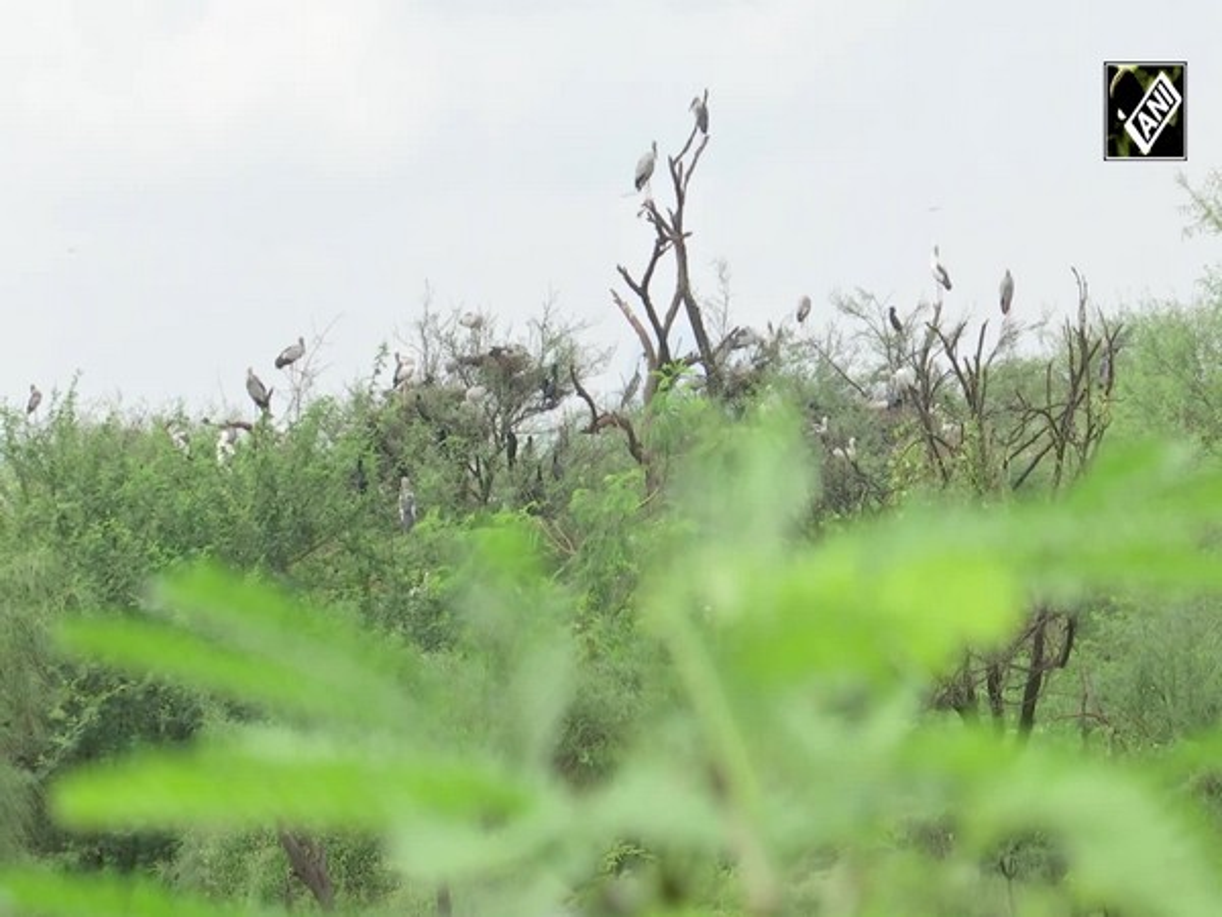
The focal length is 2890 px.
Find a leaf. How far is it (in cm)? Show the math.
Position in the image: (253, 653)
Endpoints: (62, 624), (404, 689)
Apparent size = √((404 - 62)² + (689 - 624)²) = 348 px
True size ≈ 4.0 cm
Depth = focal length × true size / apparent size = 2890 × 4.0 / 348 = 33.2 cm
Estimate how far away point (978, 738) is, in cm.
32.8
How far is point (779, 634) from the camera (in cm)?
32.7
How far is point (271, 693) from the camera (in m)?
0.332
